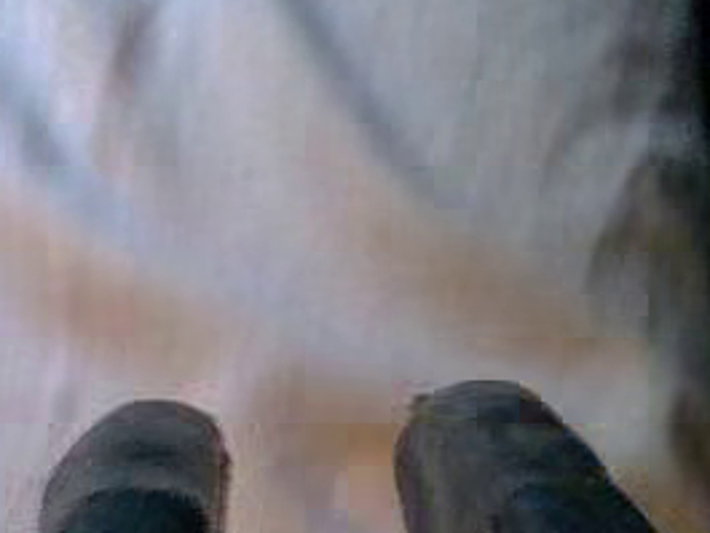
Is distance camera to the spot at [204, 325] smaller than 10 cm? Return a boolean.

False

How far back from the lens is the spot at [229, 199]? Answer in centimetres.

25.5 cm

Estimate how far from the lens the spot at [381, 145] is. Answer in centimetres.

26.7 cm

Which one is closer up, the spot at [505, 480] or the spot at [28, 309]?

The spot at [505, 480]

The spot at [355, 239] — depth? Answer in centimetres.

24.8 cm

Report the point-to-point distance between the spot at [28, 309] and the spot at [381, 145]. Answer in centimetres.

9.3 cm

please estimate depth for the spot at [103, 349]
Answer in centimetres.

23.1 cm

